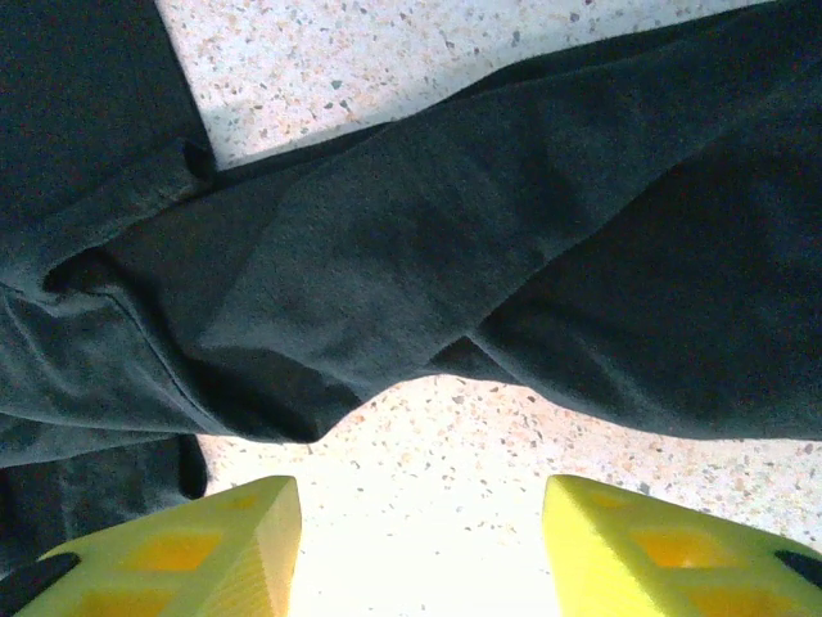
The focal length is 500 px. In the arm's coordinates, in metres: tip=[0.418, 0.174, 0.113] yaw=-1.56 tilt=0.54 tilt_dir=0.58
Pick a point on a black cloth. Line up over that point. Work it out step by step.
Black cloth: pixel (588, 230)
Where the gripper would land: (501, 403)
Offset right in the picture ≈ 0.031 m
Offset up in the picture ≈ 0.059 m
Picture right, in the arm's axes = (cos(yaw), sin(yaw)) = (cos(-1.56), sin(-1.56)) = (0.011, -1.000)
Picture up, in the arm's axes = (-sin(yaw), cos(yaw)) = (1.000, 0.011)
Move = offset right × picture right + offset up × picture up = 0.031 × (0.011, -1.000) + 0.059 × (1.000, 0.011) = (0.059, -0.030) m
Goal = tip + move = (0.418, 0.174) + (0.059, -0.030) = (0.477, 0.144) m
Length of the move = √(0.059² + (-0.030)²) = 0.066 m
Lined up before moving (within 0.02 m)? 0.066 ≥ 0.02, so no
